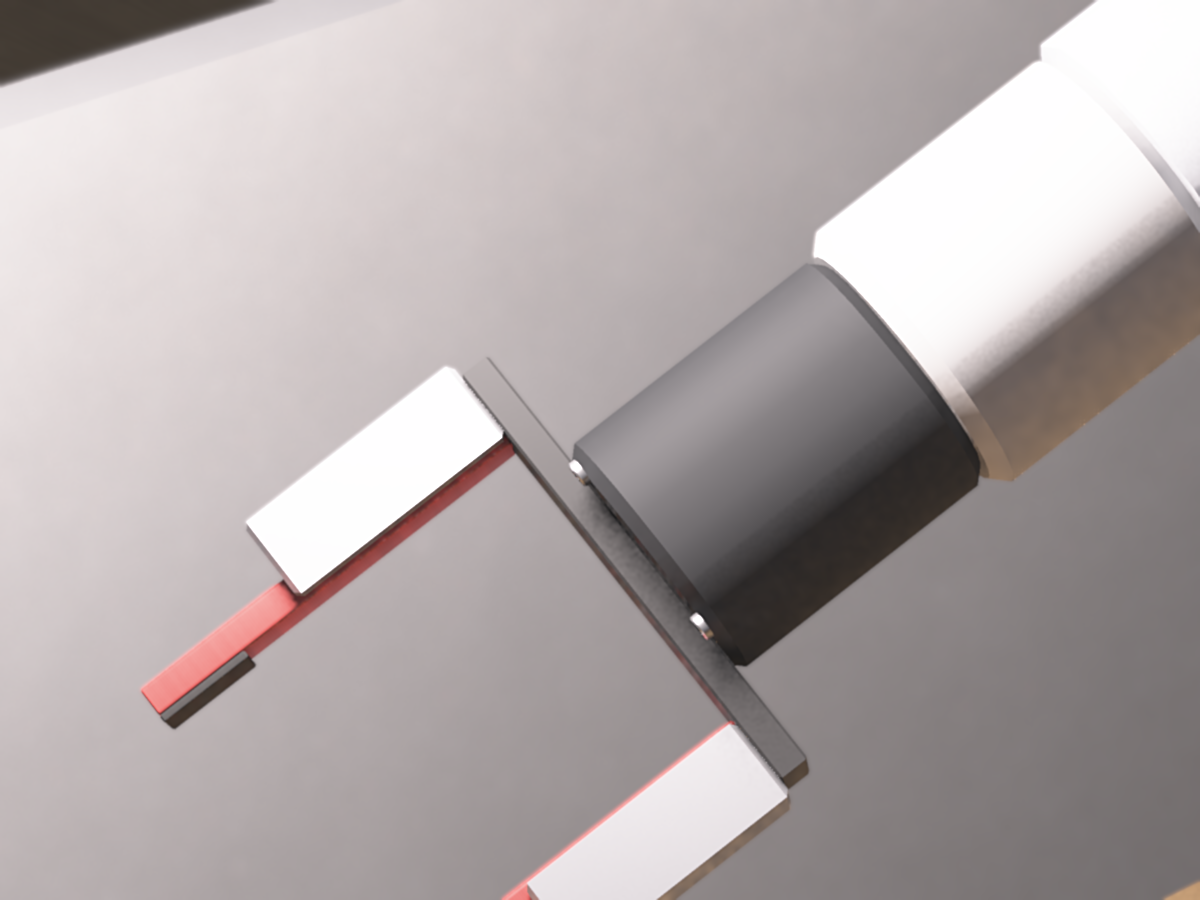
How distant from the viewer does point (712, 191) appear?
49.29 inches

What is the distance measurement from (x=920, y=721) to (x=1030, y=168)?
0.578 meters

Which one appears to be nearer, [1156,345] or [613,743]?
[1156,345]

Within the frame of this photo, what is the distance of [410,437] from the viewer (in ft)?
2.747

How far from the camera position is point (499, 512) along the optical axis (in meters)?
1.245

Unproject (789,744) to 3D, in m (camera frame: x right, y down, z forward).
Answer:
(0.032, 0.050, 0.822)

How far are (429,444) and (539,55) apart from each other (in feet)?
1.219

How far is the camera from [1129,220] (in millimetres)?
819

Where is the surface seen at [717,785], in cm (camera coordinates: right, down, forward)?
(2.0, 5.7, 82.2)

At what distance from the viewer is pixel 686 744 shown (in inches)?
52.14

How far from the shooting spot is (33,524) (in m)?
1.146

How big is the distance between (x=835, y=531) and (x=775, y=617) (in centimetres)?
1.8

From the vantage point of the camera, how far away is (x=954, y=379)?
817 mm

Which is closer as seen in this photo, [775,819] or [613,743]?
[775,819]

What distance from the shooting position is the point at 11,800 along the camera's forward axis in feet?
3.852

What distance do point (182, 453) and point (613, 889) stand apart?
371 millimetres

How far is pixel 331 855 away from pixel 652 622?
1.405 ft

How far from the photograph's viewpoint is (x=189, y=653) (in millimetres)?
837

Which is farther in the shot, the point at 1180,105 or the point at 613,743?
the point at 613,743

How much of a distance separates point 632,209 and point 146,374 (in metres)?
0.150

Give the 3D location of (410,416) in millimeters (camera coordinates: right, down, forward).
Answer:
(-33, -6, 838)
